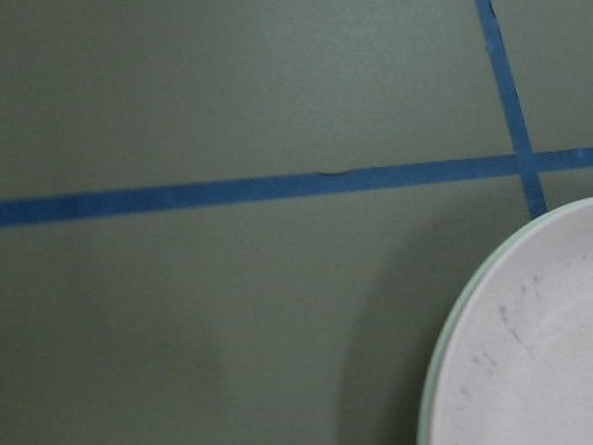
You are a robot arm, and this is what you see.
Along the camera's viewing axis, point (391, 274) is 28 centimeters out.
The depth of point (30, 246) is 25 centimeters.
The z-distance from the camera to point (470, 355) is 25 centimeters.
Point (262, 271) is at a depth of 27 centimeters.
